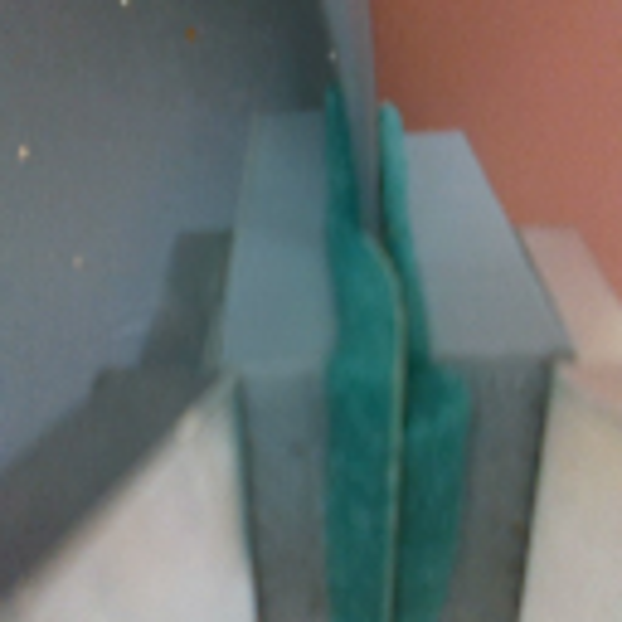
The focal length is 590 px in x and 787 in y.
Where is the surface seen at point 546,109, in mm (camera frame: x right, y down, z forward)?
(56, -37, 141)

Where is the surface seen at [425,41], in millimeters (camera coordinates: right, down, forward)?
(26, -46, 134)

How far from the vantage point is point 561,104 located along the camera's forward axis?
5.52 inches

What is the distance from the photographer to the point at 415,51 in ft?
0.441

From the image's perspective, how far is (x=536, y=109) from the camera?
0.461ft

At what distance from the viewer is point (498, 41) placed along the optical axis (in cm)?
13.5

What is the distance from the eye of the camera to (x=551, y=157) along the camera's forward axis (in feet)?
0.474

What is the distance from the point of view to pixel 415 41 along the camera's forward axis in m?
0.134

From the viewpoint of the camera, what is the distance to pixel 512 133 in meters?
0.142

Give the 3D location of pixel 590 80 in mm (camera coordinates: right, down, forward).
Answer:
(65, -41, 138)

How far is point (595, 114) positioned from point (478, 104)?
0.028 meters

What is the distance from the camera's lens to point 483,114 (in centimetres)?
14.0

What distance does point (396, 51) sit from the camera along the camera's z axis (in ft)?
0.439

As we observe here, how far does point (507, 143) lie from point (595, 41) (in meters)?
0.024
